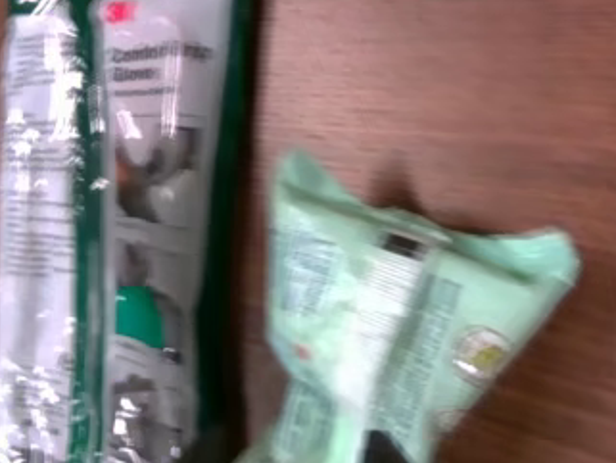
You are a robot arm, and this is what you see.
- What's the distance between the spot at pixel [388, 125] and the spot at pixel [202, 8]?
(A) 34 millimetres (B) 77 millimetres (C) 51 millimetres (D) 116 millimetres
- B
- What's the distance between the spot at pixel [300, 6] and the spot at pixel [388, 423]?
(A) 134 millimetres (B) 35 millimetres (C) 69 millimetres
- A
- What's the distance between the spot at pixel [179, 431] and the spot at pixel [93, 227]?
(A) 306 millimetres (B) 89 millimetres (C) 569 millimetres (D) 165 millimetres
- B
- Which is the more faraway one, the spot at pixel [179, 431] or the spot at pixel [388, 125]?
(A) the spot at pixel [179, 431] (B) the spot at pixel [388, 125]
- A
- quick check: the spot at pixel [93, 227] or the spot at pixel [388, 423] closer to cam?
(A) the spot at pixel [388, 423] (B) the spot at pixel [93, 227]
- A
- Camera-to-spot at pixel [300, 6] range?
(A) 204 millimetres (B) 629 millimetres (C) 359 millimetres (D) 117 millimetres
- A
